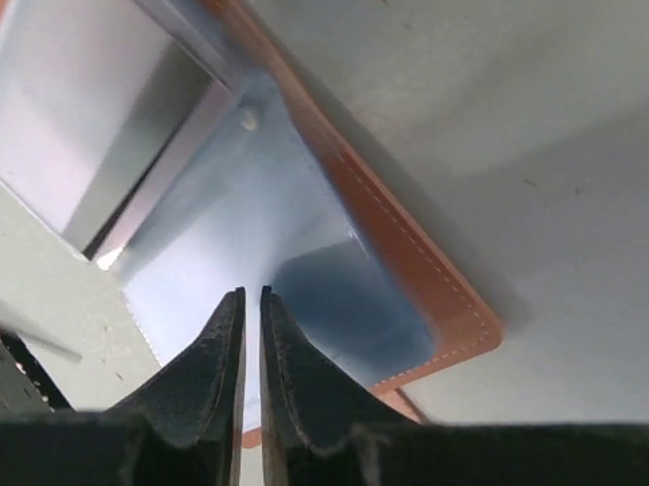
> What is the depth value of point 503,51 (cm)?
It's roughly 11.2 cm from the lens.
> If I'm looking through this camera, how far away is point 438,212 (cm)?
Somewhere near 13.5 cm.
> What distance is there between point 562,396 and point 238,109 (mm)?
approx 102 mm
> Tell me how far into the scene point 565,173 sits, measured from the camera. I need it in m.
It's about 0.119 m away.
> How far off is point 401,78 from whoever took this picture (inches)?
Looks like 4.8 in.
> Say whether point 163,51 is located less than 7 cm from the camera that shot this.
Nope
